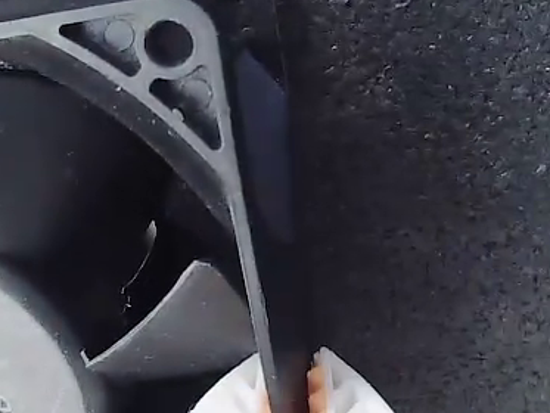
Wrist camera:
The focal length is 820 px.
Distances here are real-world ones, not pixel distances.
The distance of the point at (319, 2) from the point at (453, 83) is about 2.0 cm.
The point at (357, 353) sits 12.2 cm from the camera.
By my estimate, the point at (319, 2) is 10.1 cm from the camera.
The vector from the point at (481, 0) to the point at (357, 353) has a length of 5.6 cm.
